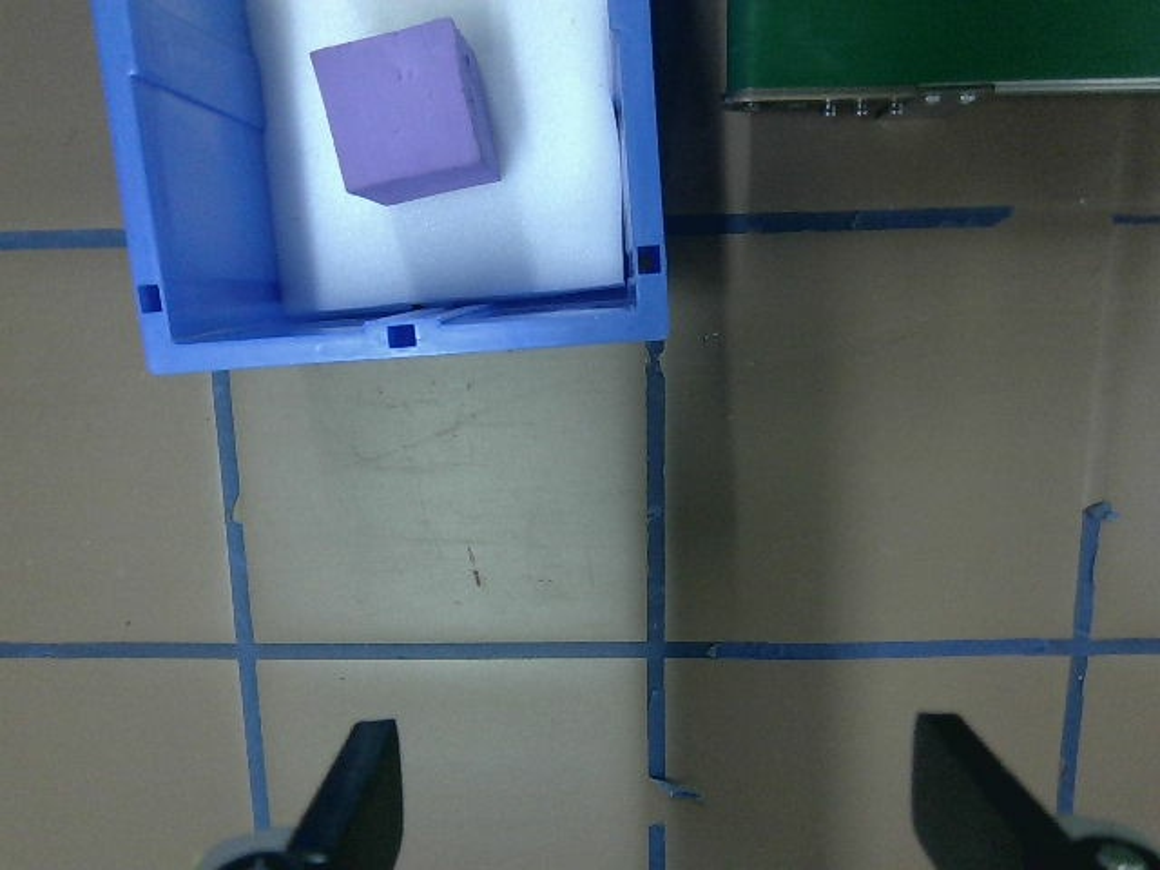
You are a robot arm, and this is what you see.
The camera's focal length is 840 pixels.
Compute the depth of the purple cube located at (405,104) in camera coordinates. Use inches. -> Approximately 14 in
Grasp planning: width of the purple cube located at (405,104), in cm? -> Approximately 7 cm
